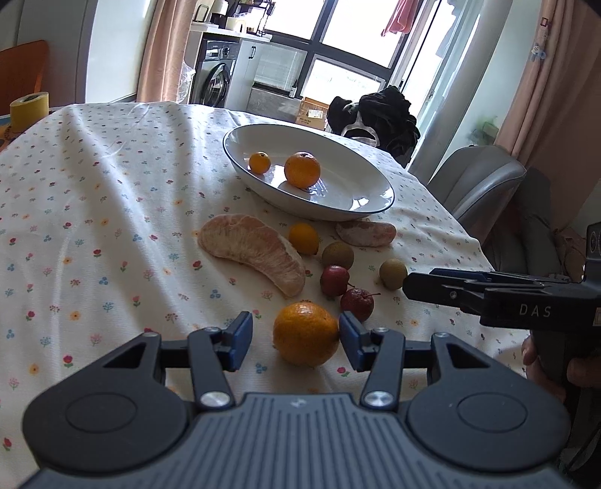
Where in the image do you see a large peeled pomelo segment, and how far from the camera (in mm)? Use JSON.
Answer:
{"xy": [255, 250], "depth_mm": 207}

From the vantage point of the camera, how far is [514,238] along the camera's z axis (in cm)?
111.3

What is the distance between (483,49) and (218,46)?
4.917 feet

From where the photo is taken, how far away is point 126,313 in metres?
0.15

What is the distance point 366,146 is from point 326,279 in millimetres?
466

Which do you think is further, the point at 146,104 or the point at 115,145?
the point at 146,104

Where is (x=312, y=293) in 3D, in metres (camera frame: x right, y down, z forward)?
(0.012, 0.033, 0.211)

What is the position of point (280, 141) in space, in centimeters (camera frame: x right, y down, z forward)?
(-2.2, -14.9, 36.0)

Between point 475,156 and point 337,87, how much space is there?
1943mm

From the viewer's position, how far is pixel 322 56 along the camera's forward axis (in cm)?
224.9

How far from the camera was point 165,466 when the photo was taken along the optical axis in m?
0.04

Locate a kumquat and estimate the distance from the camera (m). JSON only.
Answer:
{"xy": [259, 163], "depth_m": 0.297}

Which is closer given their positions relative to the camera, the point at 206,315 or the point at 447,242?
the point at 206,315

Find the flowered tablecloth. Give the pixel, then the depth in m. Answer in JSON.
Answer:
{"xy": [113, 211], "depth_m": 0.192}

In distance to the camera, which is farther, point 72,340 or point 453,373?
point 72,340

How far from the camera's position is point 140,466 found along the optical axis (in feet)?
0.11

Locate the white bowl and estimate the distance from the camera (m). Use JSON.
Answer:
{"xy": [361, 188], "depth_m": 0.348}

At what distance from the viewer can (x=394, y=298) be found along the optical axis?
0.24 meters

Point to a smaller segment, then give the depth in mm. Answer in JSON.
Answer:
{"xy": [366, 233], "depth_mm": 266}

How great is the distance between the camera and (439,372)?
0.220ft

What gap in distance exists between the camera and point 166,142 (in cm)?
31.8

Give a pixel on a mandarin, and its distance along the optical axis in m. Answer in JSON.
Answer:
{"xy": [305, 334], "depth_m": 0.138}

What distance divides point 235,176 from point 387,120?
1.05m
